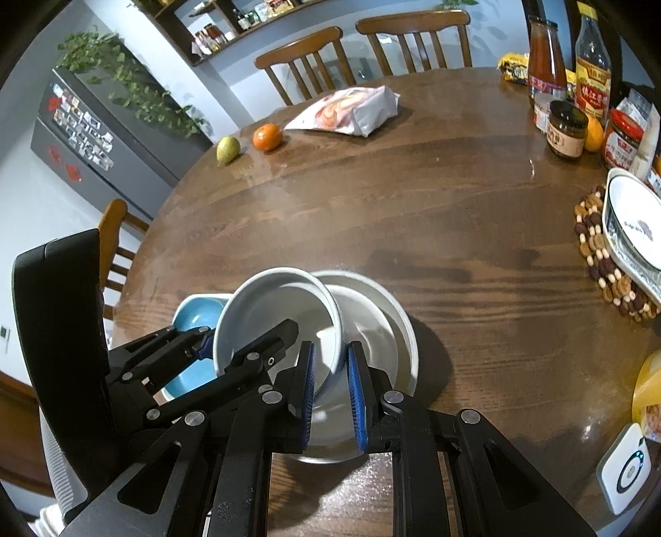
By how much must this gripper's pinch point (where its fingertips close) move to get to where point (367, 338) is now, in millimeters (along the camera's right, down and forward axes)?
(25, 0, 32)

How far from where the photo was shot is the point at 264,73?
105.0 cm

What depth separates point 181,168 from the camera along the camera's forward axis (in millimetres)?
1190

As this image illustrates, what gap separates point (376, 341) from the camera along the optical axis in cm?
15.9

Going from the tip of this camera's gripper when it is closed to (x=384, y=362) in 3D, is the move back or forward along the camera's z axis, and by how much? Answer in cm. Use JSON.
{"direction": "forward", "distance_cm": 2.2}

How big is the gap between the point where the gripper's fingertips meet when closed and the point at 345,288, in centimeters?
6.5

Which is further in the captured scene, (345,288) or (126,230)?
(126,230)

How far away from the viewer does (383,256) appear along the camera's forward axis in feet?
0.83

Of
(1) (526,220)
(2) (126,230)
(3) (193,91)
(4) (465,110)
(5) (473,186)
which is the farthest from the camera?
(2) (126,230)

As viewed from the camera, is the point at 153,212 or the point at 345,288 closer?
the point at 345,288

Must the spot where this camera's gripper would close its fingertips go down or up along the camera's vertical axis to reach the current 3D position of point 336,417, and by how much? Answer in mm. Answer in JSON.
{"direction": "down", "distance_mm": 51}

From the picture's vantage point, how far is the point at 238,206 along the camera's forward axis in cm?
41.1

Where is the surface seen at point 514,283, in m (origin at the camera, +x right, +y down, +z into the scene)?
(0.168, 0.001, 0.186)

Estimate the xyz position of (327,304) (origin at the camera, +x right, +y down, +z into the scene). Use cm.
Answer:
(0.0, 1.1, 12.8)

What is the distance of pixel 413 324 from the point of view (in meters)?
0.21

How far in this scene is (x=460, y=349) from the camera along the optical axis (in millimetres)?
186

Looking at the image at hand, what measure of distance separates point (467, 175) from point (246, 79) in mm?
1488

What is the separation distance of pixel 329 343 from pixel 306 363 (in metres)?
0.06

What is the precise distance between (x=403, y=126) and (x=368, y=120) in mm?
59

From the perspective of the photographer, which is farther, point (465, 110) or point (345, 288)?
point (465, 110)

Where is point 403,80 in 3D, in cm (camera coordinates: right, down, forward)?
(17.0, -45.7, 42.3)

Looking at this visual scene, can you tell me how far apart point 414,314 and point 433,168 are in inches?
7.56

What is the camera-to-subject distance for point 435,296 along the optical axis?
0.21 metres

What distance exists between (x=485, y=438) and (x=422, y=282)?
18.1 cm

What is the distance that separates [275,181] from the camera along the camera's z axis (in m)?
0.40

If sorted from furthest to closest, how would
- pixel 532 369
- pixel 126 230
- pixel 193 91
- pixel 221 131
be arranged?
pixel 126 230 → pixel 221 131 → pixel 193 91 → pixel 532 369

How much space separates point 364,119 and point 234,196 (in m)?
0.27
